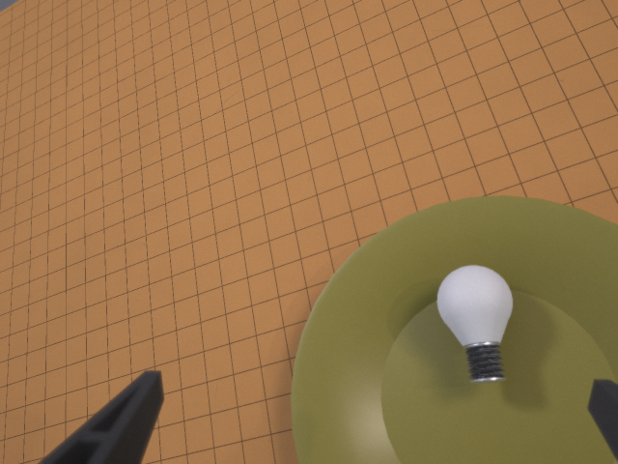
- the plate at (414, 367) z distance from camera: 7.7 inches.
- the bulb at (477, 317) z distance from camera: 6.6 inches.
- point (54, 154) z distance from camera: 12.9 inches.
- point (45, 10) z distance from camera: 15.1 inches.
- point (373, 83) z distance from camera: 9.8 inches.
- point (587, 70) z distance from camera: 8.2 inches.
